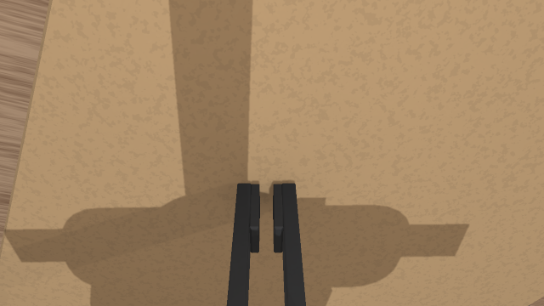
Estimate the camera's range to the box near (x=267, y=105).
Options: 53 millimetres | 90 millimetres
90 millimetres
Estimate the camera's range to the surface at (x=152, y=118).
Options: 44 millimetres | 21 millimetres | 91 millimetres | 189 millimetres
91 millimetres
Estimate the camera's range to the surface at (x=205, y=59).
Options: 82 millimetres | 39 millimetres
82 millimetres
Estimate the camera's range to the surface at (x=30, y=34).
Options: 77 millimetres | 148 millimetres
148 millimetres
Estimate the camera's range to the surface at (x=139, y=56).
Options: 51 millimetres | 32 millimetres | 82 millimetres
82 millimetres
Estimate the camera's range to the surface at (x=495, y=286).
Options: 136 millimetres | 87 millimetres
136 millimetres
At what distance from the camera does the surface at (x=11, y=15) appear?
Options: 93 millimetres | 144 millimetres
144 millimetres
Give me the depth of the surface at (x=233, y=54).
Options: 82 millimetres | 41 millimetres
82 millimetres
